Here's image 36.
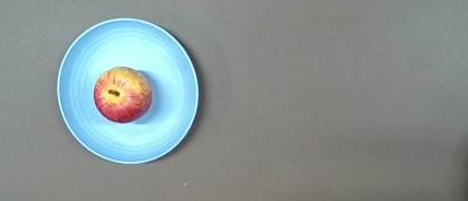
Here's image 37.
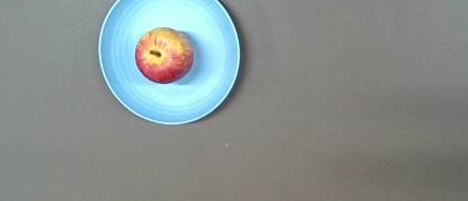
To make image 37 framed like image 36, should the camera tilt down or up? up
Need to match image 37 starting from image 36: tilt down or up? down
